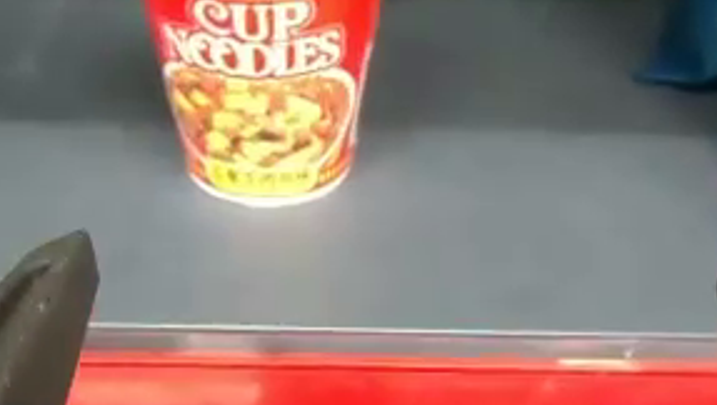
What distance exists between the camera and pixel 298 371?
0.250 meters

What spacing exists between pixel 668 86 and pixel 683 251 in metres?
0.129

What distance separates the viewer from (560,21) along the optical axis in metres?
0.446

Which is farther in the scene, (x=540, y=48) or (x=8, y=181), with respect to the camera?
(x=540, y=48)

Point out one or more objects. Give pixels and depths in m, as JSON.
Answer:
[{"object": "shelf", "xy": [563, 188], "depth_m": 0.321}, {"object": "noodle cup", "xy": [261, 23], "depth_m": 0.254}]

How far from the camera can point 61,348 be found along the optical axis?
106 millimetres

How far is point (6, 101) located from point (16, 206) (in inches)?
3.15

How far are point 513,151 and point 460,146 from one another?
2.2 centimetres

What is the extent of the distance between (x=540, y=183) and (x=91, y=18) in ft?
0.815

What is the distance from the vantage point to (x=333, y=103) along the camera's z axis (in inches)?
11.16

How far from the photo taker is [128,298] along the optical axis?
0.265 metres

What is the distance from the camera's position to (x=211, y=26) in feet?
0.839

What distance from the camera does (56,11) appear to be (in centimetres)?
43.4

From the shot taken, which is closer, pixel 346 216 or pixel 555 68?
pixel 346 216

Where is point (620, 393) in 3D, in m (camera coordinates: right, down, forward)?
(0.083, 0.061, 0.254)

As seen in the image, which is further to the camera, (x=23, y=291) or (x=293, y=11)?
(x=293, y=11)

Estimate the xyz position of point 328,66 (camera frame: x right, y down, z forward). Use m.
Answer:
(-0.010, -0.044, 0.271)

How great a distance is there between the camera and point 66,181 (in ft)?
1.046
